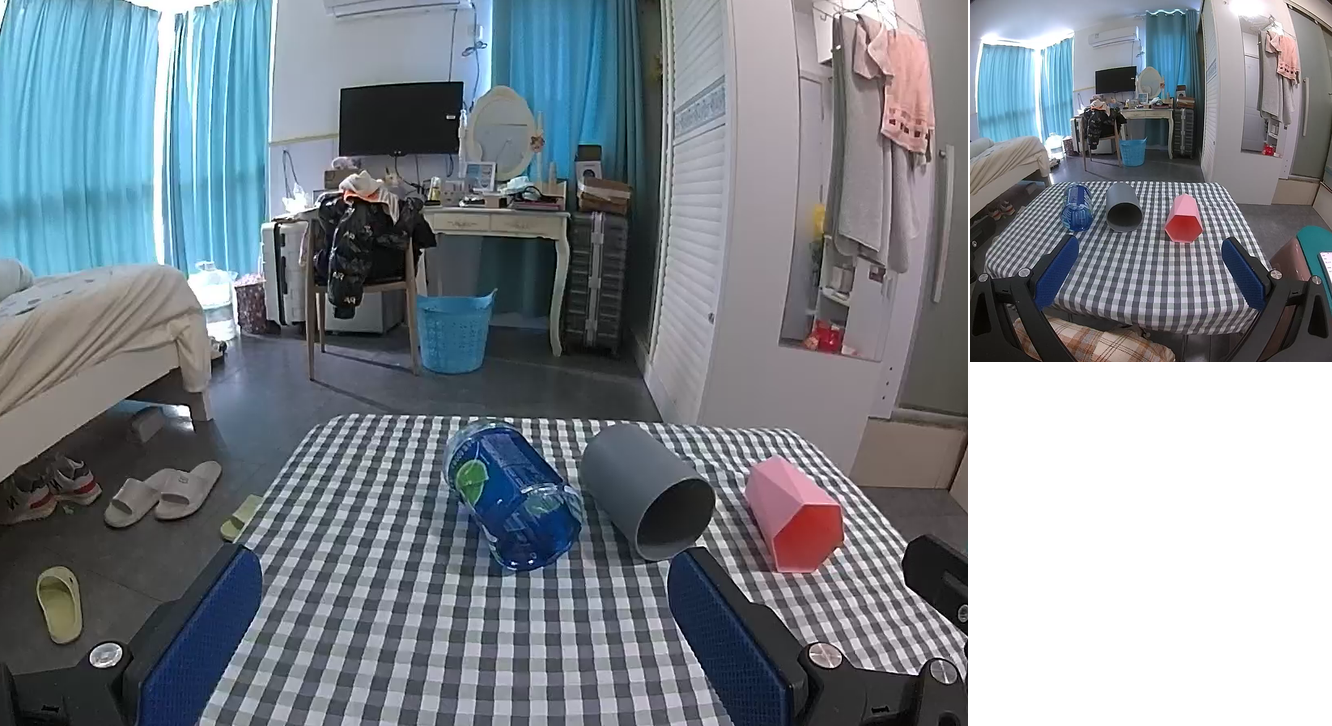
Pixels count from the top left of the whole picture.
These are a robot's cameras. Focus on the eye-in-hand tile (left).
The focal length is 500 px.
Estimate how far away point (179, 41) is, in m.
2.51
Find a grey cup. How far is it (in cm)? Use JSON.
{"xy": [646, 500], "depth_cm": 31.2}
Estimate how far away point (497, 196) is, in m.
2.35
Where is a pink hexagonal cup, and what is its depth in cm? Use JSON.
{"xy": [797, 515], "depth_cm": 29.3}
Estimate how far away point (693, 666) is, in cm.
24.4
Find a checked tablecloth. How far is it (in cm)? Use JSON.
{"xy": [449, 664], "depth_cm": 25.4}
